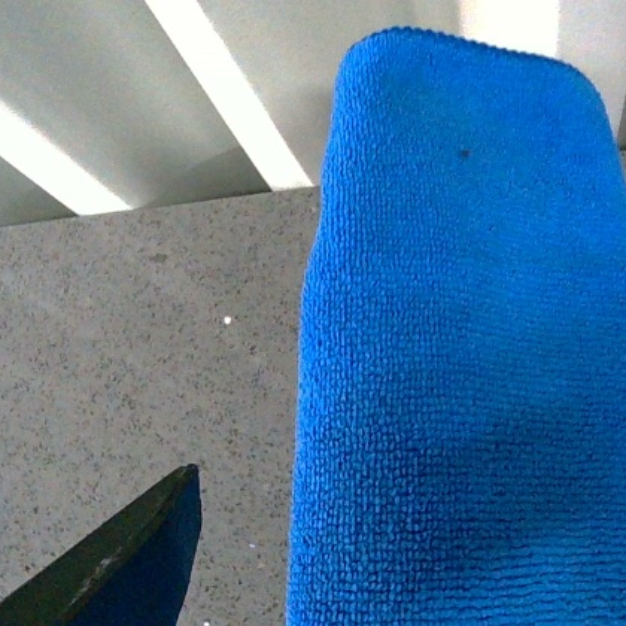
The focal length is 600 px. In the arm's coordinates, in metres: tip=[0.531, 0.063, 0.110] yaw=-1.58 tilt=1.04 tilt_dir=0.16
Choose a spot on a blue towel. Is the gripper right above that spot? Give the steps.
Blue towel: at (489, 559)
Where the gripper would land: (460, 537)
Gap right in the image ≈ 0.006 m
Gap up in the image ≈ -0.004 m
Image right, in the arm's axes = (cos(yaw), sin(yaw)) = (cos(-1.58), sin(-1.58)) = (-0.009, -1.000)
Image up, in the arm's axes = (-sin(yaw), cos(yaw)) = (1.000, -0.009)
Move = gap right · image right + gap up · image up = 0.006 · (-0.009, -1.000) + (-0.004) · (1.000, -0.009) = (-0.004, -0.006) m
New position = tip + move = (0.531, 0.063) + (-0.004, -0.006) = (0.527, 0.057) m
Length of the move = √((-0.004)² + (-0.006)²) = 0.007 m
Lined up (within 0.02 m)? 0.007 < 0.02, so yes
